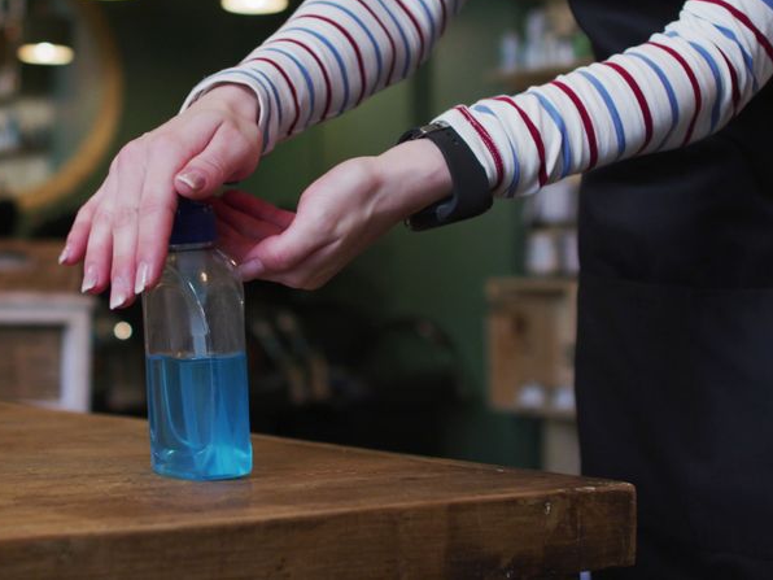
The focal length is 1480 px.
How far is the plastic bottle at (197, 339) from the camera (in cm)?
79.3
